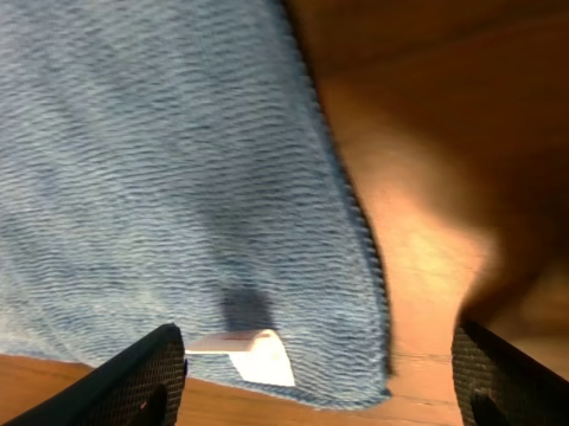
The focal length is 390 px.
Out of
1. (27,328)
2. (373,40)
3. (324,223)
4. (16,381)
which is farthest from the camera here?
(16,381)

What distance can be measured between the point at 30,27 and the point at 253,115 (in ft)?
0.208

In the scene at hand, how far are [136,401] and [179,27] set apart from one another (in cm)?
7.5

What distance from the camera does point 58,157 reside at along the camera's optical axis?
0.120 metres

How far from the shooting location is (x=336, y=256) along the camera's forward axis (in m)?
0.094

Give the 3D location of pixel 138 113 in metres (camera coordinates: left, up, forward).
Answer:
(0.036, 0.025, 0.098)

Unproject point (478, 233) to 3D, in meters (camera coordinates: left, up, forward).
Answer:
(-0.040, -0.004, 0.077)

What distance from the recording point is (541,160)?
0.065 m

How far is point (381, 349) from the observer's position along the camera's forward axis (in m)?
0.103

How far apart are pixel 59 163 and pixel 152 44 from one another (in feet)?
0.185

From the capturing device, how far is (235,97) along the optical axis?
0.278 feet

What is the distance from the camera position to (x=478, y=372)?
78 mm

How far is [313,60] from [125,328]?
12.9 centimetres

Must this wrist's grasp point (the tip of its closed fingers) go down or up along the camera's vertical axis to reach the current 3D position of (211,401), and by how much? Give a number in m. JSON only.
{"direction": "down", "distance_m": 0.042}

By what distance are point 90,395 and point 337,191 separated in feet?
0.193

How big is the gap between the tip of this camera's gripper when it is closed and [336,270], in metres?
0.021

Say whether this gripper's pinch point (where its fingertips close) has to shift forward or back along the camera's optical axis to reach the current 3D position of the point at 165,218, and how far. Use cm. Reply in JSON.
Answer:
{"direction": "forward", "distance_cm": 1.8}

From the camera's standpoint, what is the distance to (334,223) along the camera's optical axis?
0.090 m

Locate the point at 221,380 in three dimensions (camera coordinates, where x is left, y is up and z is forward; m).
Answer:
(0.023, -0.062, 0.143)

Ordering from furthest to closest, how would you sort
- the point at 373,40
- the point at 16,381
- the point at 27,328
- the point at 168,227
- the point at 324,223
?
the point at 16,381, the point at 27,328, the point at 168,227, the point at 324,223, the point at 373,40

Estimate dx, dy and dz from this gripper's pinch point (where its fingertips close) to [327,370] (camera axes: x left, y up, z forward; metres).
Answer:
(-0.007, -0.014, 0.022)

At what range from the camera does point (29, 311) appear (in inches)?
7.18

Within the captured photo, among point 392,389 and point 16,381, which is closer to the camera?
point 392,389

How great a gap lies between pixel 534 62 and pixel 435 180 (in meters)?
0.026

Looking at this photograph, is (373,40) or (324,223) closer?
(373,40)

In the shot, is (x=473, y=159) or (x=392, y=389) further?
(x=392, y=389)

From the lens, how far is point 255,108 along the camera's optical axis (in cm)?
8.4
